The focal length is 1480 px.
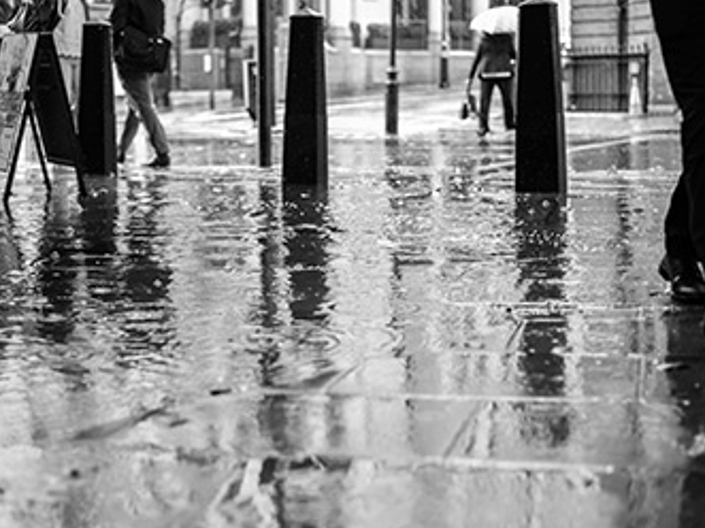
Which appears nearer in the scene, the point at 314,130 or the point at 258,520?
the point at 258,520

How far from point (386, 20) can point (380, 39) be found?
5.33 feet

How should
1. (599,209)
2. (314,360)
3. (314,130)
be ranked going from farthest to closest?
(314,130) > (599,209) > (314,360)

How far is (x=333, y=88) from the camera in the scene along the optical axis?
5041 cm

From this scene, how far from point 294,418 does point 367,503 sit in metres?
0.76

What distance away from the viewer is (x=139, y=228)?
8.33m

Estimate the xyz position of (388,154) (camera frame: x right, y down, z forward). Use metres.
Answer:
(0.38, -1.17, 15.84)

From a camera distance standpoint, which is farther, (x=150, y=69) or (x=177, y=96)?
(x=177, y=96)

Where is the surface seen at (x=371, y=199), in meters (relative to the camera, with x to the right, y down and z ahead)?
(0.13, -0.44, 10.12)

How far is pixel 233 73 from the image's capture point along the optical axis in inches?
1837

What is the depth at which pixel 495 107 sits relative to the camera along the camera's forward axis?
3306cm

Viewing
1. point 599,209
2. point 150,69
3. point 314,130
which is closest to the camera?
point 599,209

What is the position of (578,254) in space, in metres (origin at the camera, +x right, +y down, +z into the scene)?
(1.05, -0.05, 6.96)

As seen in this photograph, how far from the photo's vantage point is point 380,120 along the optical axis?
91.3 feet

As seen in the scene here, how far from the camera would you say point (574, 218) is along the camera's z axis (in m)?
8.62

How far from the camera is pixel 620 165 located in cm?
1364

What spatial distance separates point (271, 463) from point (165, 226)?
522 centimetres

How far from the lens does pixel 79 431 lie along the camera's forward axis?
11.9 feet

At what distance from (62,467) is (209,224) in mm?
5253

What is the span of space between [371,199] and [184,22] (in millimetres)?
41875

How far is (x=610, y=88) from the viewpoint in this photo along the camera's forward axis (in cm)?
3002

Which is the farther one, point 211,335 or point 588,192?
point 588,192

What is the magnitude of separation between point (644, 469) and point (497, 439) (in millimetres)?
401
